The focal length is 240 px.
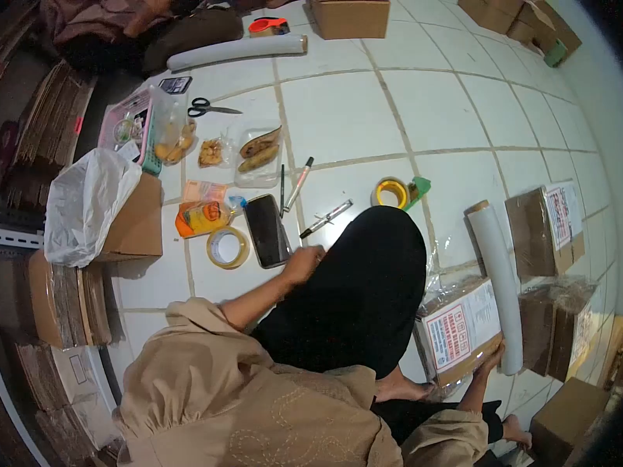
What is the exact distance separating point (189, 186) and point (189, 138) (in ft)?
0.468

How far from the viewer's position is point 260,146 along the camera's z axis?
0.553 metres

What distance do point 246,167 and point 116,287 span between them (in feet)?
1.865

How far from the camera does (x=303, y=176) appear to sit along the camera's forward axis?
1.859 feet

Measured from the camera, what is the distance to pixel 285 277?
0.424 m

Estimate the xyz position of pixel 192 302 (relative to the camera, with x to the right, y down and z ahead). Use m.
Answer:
(-0.182, 0.107, 0.326)

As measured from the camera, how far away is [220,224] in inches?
21.12

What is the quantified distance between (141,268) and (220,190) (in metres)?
0.344

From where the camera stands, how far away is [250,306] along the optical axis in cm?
38.3

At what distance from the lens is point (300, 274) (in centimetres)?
42.8

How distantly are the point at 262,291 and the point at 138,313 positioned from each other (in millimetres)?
475

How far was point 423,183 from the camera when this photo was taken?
0.495 m

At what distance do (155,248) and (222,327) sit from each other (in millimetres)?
373

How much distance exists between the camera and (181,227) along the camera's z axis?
0.550 m

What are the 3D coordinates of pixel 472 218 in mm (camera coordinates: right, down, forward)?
(407, -37, 504)

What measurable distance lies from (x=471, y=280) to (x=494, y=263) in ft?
0.263

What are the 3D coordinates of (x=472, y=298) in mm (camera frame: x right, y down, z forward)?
(357, 142, 429)

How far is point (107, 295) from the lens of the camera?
0.571m
